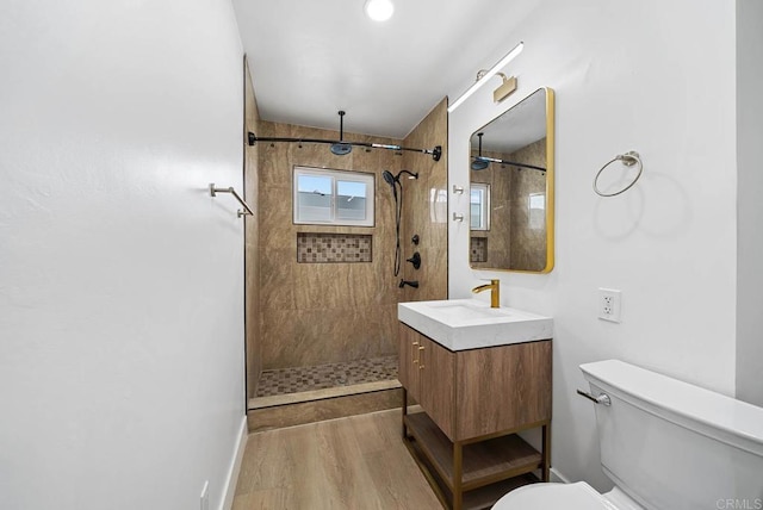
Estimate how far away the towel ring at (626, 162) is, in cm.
107.6
